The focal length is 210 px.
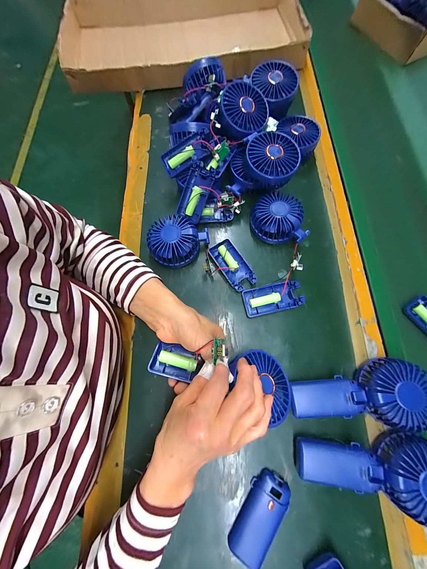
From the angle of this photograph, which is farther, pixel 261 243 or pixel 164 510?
pixel 261 243

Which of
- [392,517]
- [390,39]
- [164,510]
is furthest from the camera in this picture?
[390,39]

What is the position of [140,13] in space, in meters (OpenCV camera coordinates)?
(-0.197, -0.729, 0.559)

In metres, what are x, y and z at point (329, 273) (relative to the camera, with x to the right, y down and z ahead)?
(0.198, -0.018, 0.355)

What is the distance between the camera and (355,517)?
262mm

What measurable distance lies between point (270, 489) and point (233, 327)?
0.669 ft

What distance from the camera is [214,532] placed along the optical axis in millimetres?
260

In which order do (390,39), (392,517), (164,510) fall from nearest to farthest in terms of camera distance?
1. (164,510)
2. (392,517)
3. (390,39)

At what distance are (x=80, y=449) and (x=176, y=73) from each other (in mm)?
682

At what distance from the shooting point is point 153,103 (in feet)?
1.633

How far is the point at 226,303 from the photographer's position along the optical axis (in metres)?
0.349

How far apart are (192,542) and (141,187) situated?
0.554m

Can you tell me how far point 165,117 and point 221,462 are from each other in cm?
66.5

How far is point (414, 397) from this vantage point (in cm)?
25.3

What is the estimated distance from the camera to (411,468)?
0.239m

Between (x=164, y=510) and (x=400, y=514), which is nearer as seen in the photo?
(x=164, y=510)

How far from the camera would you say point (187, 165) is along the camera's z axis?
0.354 m

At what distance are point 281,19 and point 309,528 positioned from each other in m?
1.113

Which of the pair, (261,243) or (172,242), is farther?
(261,243)

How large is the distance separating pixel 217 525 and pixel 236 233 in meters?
0.419

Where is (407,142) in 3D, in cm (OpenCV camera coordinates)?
(74.2, -54.3, 79.3)

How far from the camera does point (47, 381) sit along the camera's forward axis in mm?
182

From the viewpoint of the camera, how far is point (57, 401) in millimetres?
189
